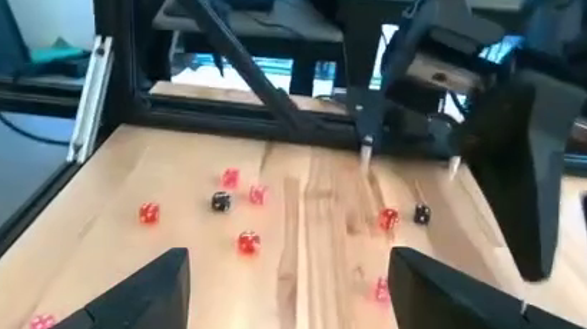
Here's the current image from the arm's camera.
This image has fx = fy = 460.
> What's the depth of the black die located at (222, 198) in this frame (centimeters)?
42.9 cm
> Looking at the image, does the black die located at (222, 198) sit to the right of the end effector? Answer yes or no.
no
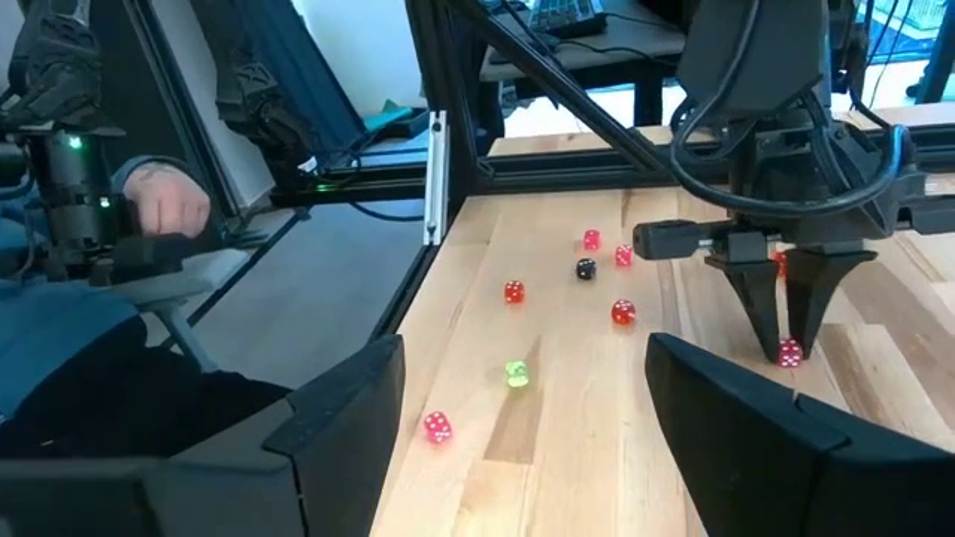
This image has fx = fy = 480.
> What's the depth of the pink die located at (621, 255) in this frame (centimeters)?
43.1 cm
> Looking at the image, does the pink die located at (621, 255) sit to the right of the end effector? Answer yes or no.
yes
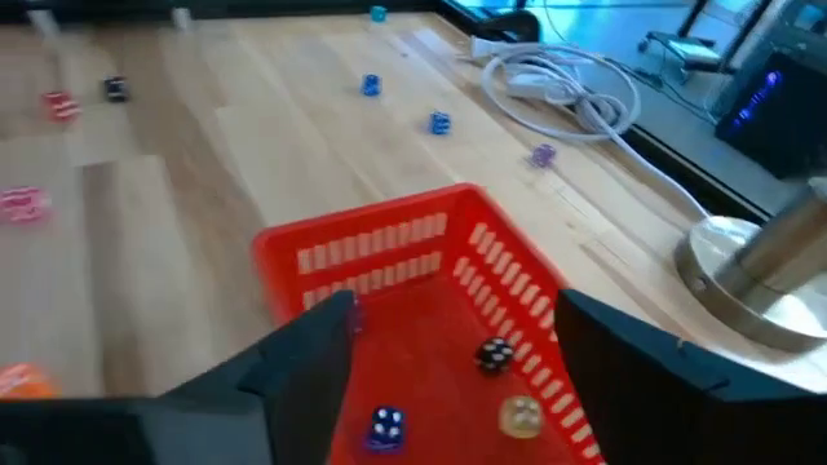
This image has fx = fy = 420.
> What's the depth of the red die located at (23, 200) in this frame (centimeters)?
21.8 cm
> Looking at the image, does the dice located at (495, 353) sit to the right of the end effector? Answer yes or no.
yes
